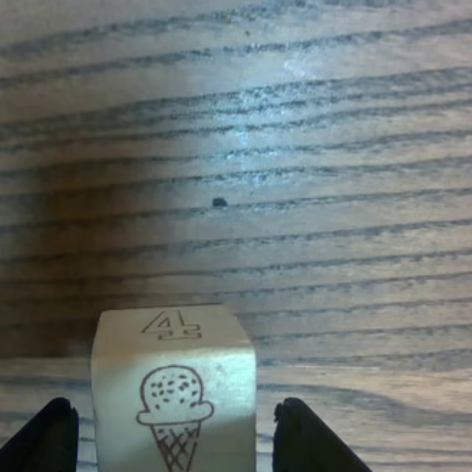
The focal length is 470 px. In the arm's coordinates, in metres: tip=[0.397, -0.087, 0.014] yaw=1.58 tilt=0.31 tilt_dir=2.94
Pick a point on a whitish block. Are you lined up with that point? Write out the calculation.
Whitish block: at (172, 356)
Spot straight below the gripper: (165, 424)
Offset right in the image ≈ 0.000 m
Offset up in the image ≈ 0.018 m
Image right, in the arm's axes = (cos(yaw), sin(yaw)) = (cos(1.58), sin(1.58)) = (-0.009, 1.000)
Image up, in the arm's axes = (-sin(yaw), cos(yaw)) = (-1.000, -0.009)
Move = offset right × image right + offset up × image up = 0.000 × (-0.009, 1.000) + 0.018 × (-1.000, -0.009) = (-0.018, 0.000) m
New position = tip + move = (0.397, -0.087) + (-0.018, 0.000) = (0.379, -0.087) m
Length of the move = √((-0.018)² + 0.000²) = 0.018 m
Lined up (within 0.02 m)? 0.018 < 0.02, so yes
